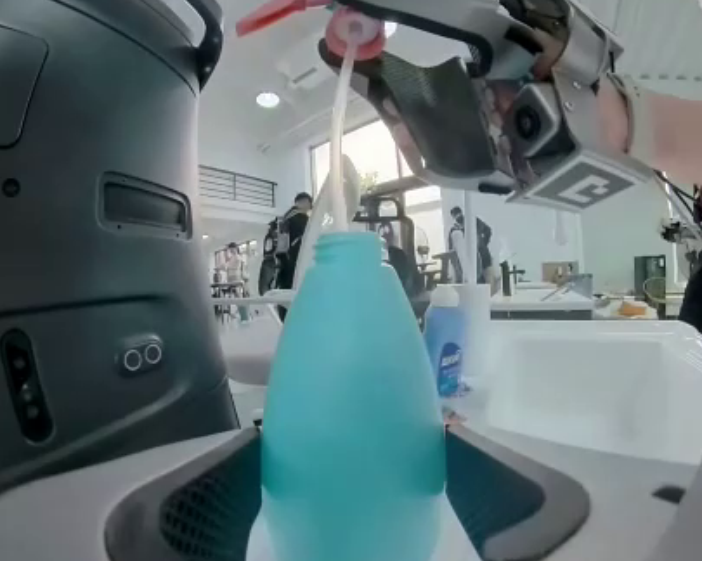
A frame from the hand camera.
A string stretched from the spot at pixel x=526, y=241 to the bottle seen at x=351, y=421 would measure 183.7 inches.
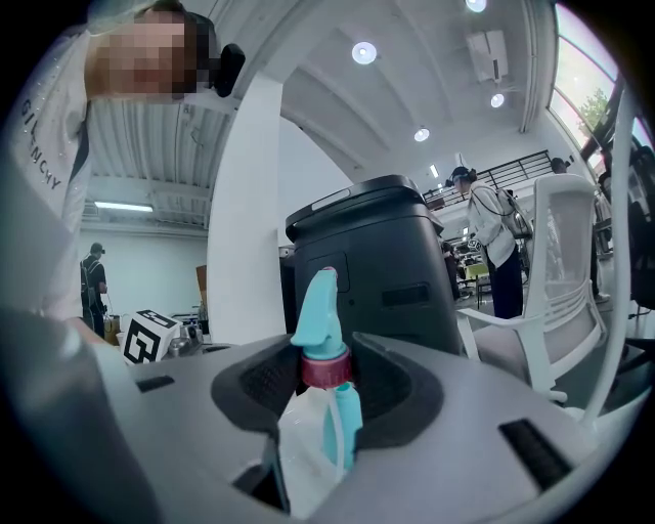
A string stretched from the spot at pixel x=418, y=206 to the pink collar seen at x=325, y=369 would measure 18.5 inches.
